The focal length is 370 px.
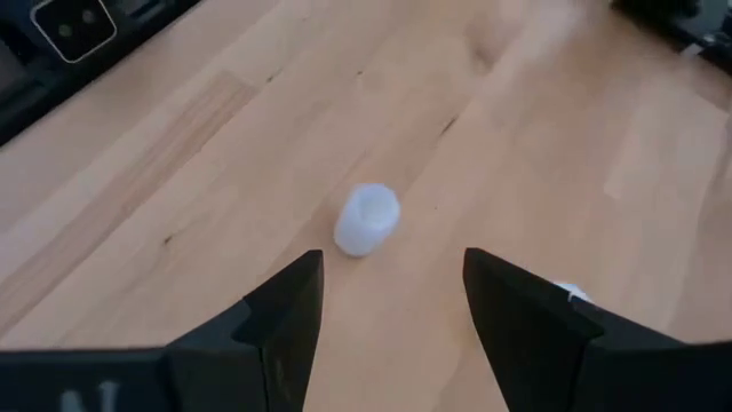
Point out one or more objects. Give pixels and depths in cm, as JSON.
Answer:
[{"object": "white bottle", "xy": [367, 220], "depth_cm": 21.3}]

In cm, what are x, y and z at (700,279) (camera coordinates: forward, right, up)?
(31.8, 29.3, -6.7)

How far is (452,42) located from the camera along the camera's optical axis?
1.154 feet

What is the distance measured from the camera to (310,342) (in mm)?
87

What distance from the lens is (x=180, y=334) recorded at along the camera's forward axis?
228 mm

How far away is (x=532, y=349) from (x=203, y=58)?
1.017ft

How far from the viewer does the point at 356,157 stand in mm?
291

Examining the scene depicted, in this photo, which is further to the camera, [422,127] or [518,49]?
[518,49]

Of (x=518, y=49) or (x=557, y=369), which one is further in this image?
(x=518, y=49)

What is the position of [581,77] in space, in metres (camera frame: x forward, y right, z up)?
(0.371, 0.220, 0.128)

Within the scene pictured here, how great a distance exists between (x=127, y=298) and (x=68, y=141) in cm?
12.0

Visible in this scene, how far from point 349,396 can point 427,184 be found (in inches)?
6.41

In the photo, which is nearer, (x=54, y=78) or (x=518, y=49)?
(x=54, y=78)

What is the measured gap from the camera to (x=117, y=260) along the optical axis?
9.22 inches

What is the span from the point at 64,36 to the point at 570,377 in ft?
1.066

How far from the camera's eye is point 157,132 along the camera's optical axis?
267mm

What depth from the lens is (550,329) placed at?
2.72 inches

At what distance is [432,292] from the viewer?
26.8 cm
